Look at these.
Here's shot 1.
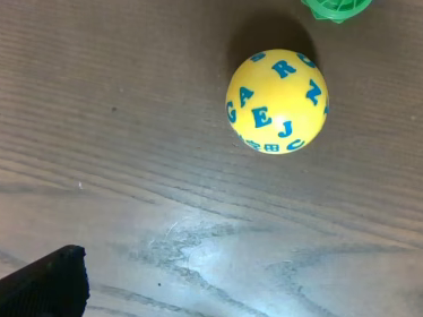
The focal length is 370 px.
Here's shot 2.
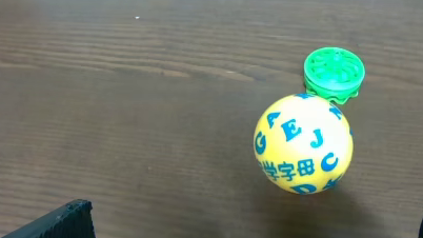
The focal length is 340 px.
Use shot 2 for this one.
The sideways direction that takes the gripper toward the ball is right.
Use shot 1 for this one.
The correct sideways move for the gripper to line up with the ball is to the right.
